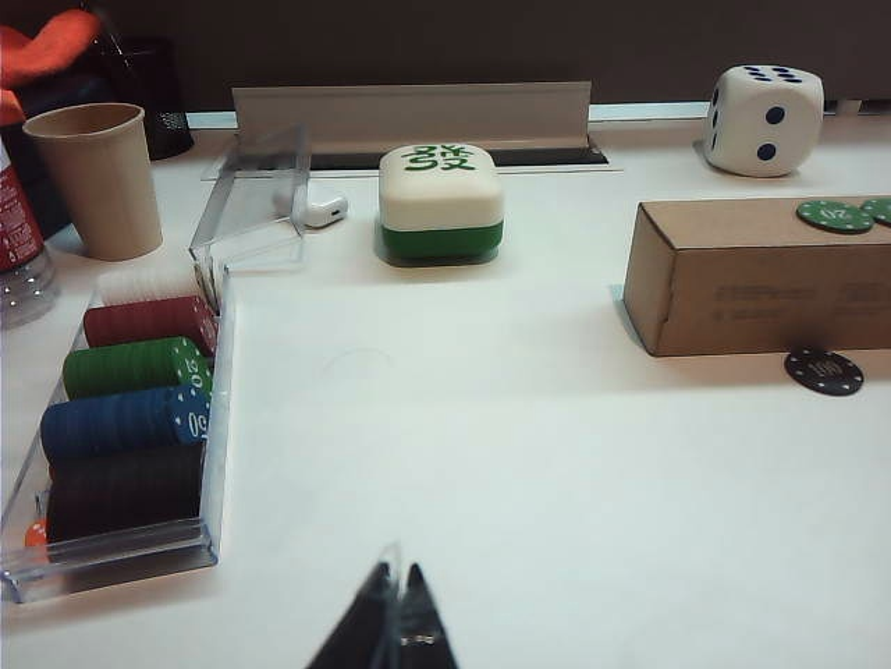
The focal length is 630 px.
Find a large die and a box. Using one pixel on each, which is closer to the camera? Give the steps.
Large die: pixel (766, 112), depth ~ 54.6 cm
Box: pixel (728, 275), depth ~ 33.0 cm
Compare the depths: 33.0 < 54.6
Answer: box
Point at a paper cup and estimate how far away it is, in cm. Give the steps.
Pixel: (91, 145)
Edge pixels: (80, 106), (103, 258)
Span in the image = sqrt((103 - 80)**2 + (258 - 106)**2) = 154 px
Actual span ~ 10.6 cm
Distance from the camera = focal length * actual span / span in the image = 630 * 10.6 / 154 = 43.4 cm
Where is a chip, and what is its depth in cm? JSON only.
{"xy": [827, 372], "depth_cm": 34.2}
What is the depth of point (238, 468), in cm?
28.9
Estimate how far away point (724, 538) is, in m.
0.257
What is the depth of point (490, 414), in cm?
31.8
